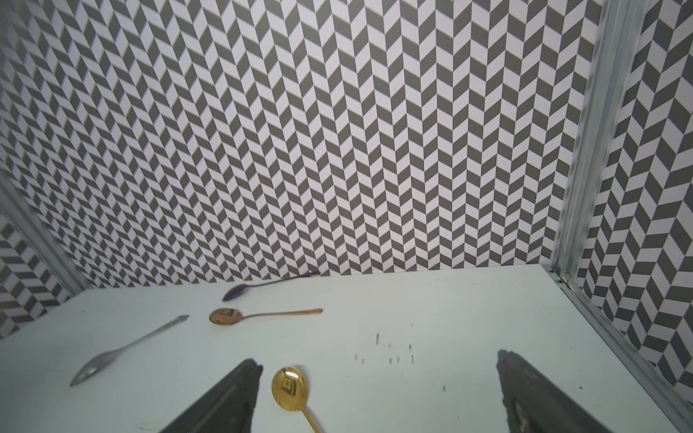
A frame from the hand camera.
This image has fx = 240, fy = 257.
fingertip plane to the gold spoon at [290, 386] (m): 0.129
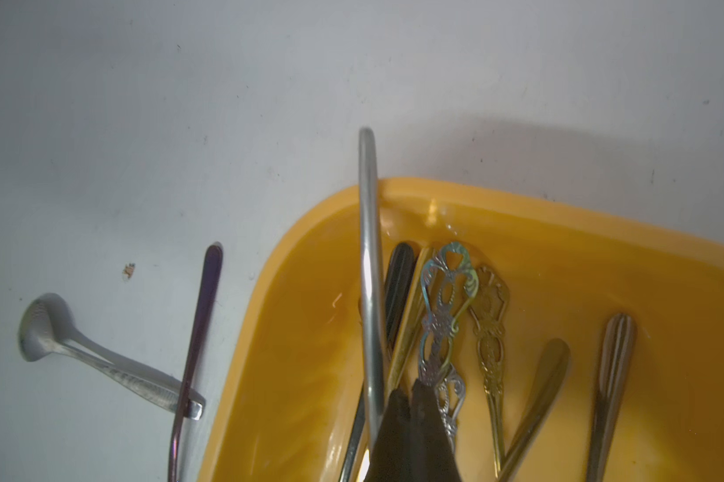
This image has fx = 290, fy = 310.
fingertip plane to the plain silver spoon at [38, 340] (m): 0.085
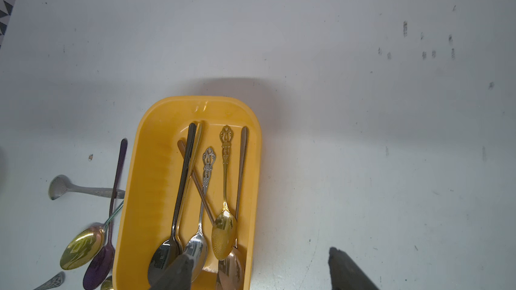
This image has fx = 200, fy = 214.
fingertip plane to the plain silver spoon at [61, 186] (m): 0.217
